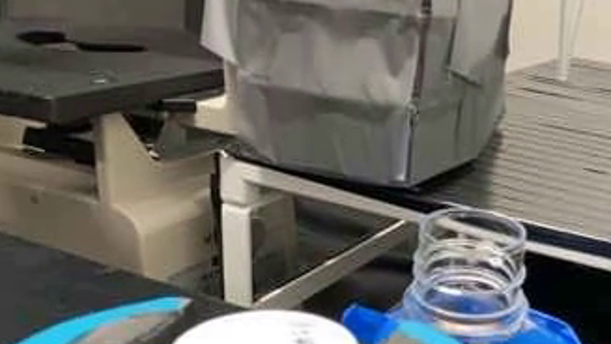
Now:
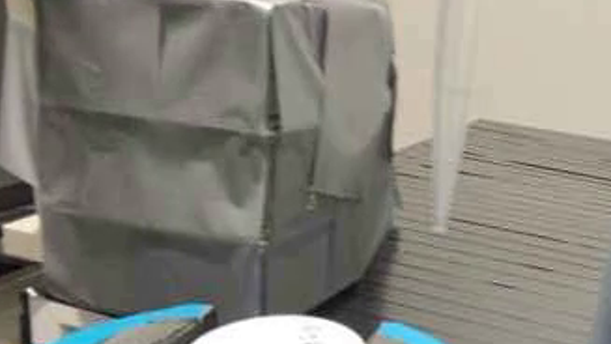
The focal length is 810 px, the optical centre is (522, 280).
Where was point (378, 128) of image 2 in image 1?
[497, 27]
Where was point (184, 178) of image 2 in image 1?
[352, 54]
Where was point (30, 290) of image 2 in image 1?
[222, 152]
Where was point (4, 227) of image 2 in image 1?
[198, 104]
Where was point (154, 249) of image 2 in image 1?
[326, 113]
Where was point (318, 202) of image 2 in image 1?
[453, 80]
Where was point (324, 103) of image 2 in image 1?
out of view
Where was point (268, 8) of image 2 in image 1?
out of view
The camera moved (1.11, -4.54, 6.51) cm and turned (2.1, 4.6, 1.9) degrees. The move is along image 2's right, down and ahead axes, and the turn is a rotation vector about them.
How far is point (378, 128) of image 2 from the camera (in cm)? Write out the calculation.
In image 1: (497, 27)
Lens distortion: small
With the camera's turn undone = (497, 27) rotated by (-2.1, -4.6, -1.9) degrees = (424, 60)
Disparity in y = 60 - 128 = -68 px
Pixels from centre = 60 - 280 = -220 px
Depth = (focal length * move down - pixels from centre * move ahead) / disparity = (810 * (-4.54) - (-220) * 6.51) / (-68) = (-3677.4 - (-1432.2)) / (-68) = -2245.2 / (-68) = 33.0 cm
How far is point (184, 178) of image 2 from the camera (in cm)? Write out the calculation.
In image 1: (352, 54)
Lens distortion: small
With the camera's turn undone = (352, 54) rotated by (-2.1, -4.6, -1.9) degrees = (278, 88)
Disparity in x = 278 - 184 = 94 px
Pixels from centre = 278 - 522 = -244 px
Depth = (focal length * move right - pixels from centre * move ahead) / disparity = (810 * 1.11 - (-244) * 6.51) / 94 = (899.1 - (-1588.44)) / 94 = 2487.54 / 94 = 26.5 cm
